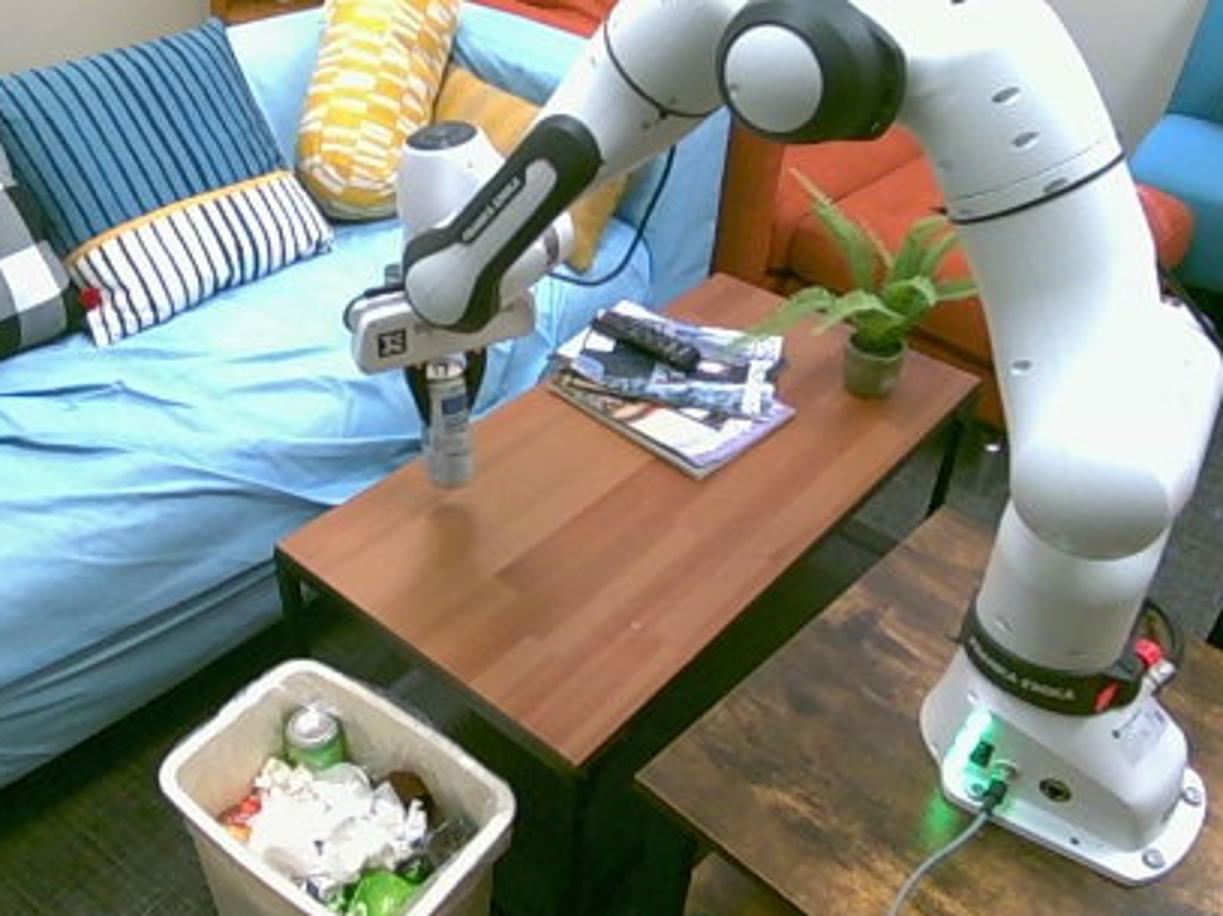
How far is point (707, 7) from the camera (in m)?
0.829
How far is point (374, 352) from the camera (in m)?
1.211
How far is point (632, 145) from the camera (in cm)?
91.6
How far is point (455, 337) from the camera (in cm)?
124.2
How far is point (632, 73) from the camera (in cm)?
88.5
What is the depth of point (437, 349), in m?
1.242
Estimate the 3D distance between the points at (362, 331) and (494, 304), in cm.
21.2
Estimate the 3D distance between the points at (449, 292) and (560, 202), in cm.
14.0
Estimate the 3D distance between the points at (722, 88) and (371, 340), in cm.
46.8
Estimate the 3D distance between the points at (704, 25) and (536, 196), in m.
0.188
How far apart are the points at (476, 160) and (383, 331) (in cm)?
21.1
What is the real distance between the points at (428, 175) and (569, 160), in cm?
20.9
